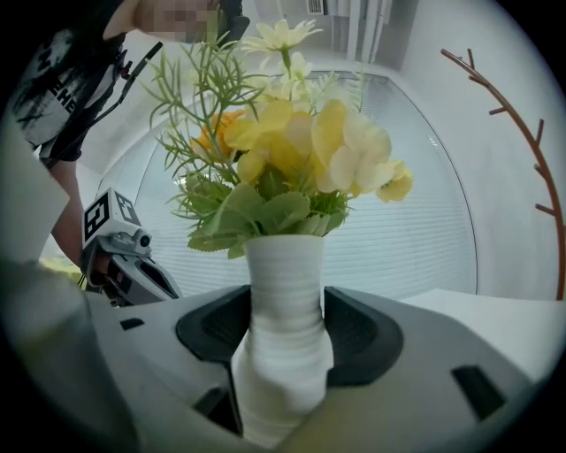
| the spot at (180, 277) distance from lens | 51.6 centimeters |
| 3D dist the spot at (372, 262) to the spot at (180, 277) | 82.8 centimeters |
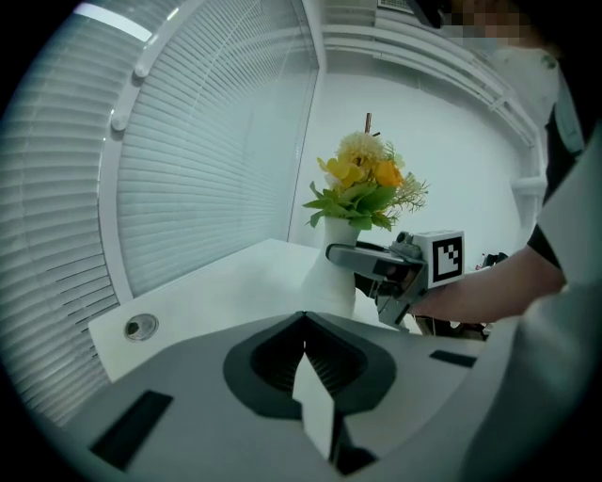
| the spot at (255, 232) distance from lens | 71.1 centimeters |
| 3D dist the spot at (178, 159) to the spot at (238, 256) | 38.4 centimeters |
